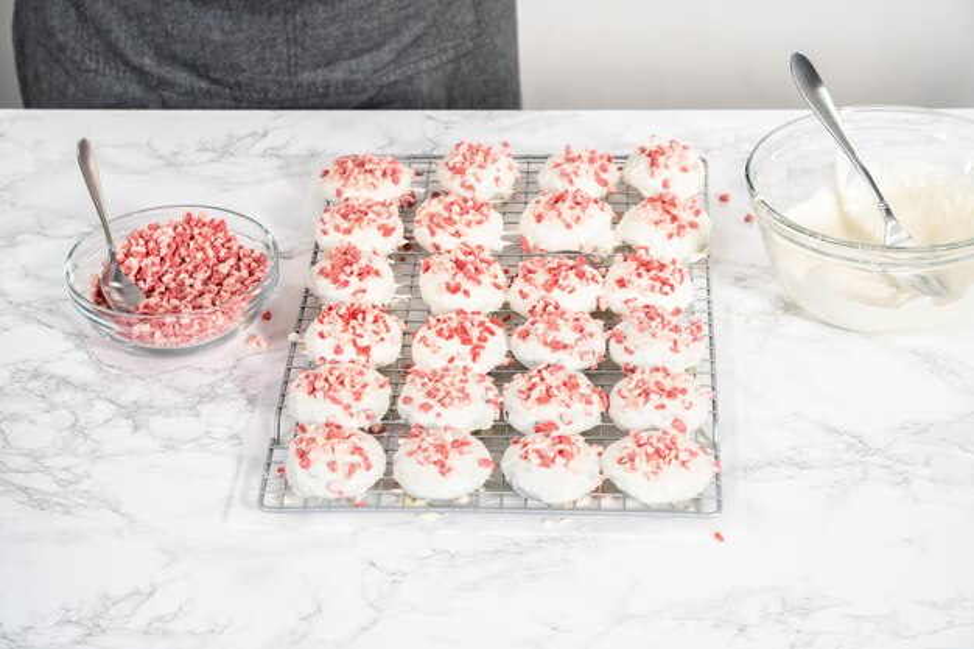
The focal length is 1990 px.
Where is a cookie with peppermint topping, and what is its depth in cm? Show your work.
Pixel: (658, 466)
Edge pixels: (601, 463), (718, 470)
Apparent span = sqrt((718 - 601)^2 + (470 - 463)^2) = 117 px
Actual span: about 6.4 cm
Depth = focal length * actual span / apparent span = 1990 * 6.4 / 117 = 108.9 cm
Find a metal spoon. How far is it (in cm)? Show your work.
Pixel: (836, 129)
Edge pixels: (792, 55), (932, 294)
Apparent span = sqrt((932 - 792)^2 + (294 - 55)^2) = 277 px
Actual span: about 17.4 cm
Depth = focal length * actual span / apparent span = 1990 * 17.4 / 277 = 125.0 cm
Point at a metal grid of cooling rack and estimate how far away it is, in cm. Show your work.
Pixel: (501, 430)
Edge pixels: (274, 424), (713, 352)
Apparent span = sqrt((713 - 274)^2 + (424 - 352)^2) = 445 px
Actual span: about 25.7 cm
Depth = focal length * actual span / apparent span = 1990 * 25.7 / 445 = 114.9 cm
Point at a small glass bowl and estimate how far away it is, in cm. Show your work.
Pixel: (168, 324)
Edge pixels: (69, 293), (276, 282)
Apparent span = sqrt((276 - 69)^2 + (293 - 282)^2) = 207 px
Actual span: about 12.6 cm
Depth = focal length * actual span / apparent span = 1990 * 12.6 / 207 = 121.1 cm
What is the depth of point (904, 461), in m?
1.134
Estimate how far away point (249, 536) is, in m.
1.102
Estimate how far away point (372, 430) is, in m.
1.159
